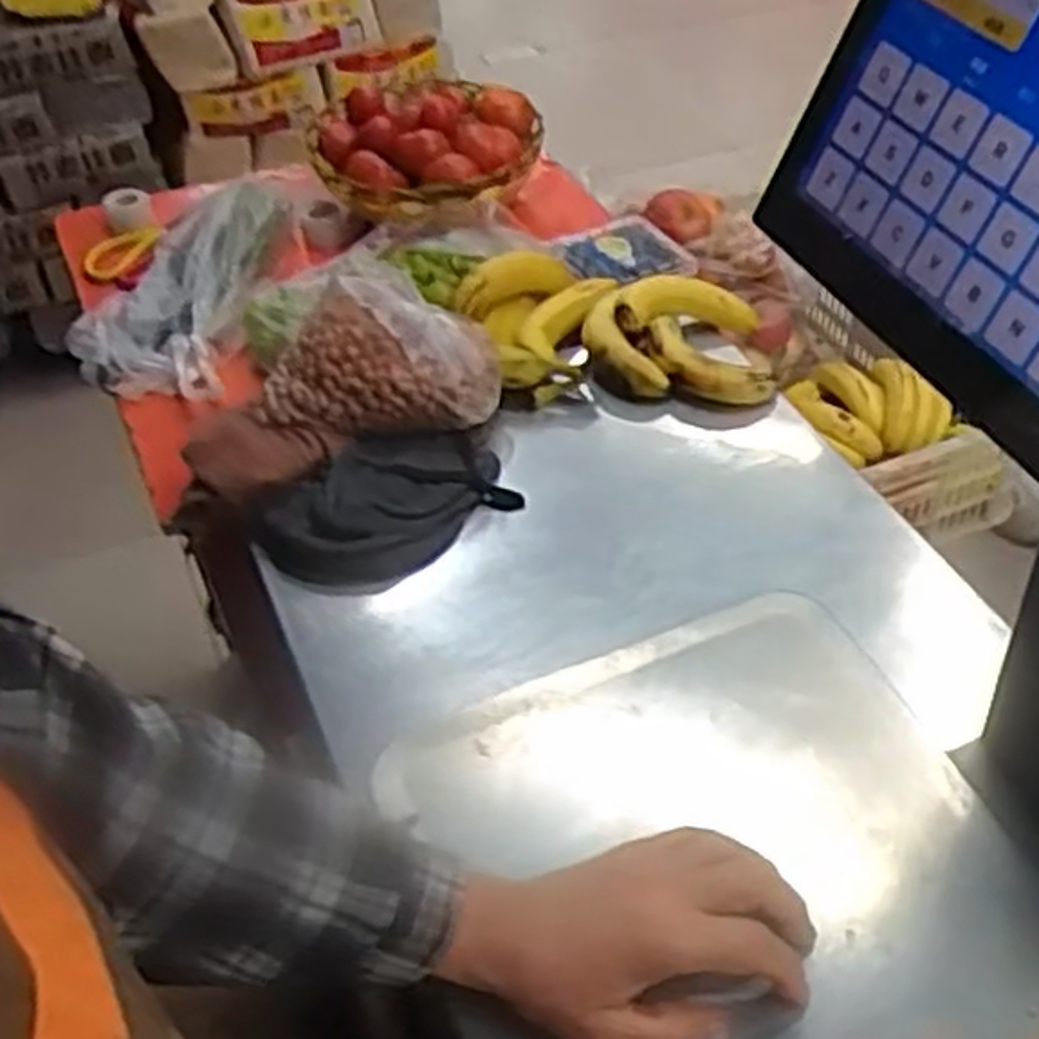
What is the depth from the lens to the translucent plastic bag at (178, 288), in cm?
113.0
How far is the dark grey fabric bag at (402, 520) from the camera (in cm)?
86.1
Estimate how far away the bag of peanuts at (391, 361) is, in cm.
90.3
